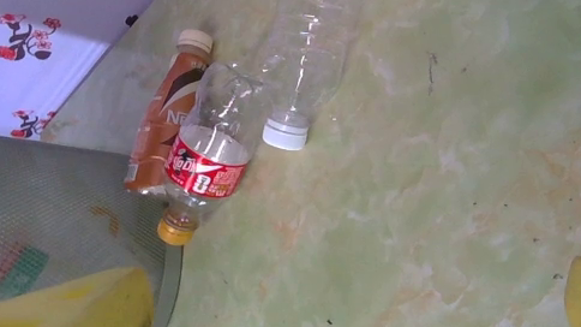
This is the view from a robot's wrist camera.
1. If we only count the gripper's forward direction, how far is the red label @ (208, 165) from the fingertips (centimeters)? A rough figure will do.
24 centimeters
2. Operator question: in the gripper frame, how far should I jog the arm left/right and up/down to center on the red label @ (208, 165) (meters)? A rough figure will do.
Left: 0.11 meters and down: 0.12 meters
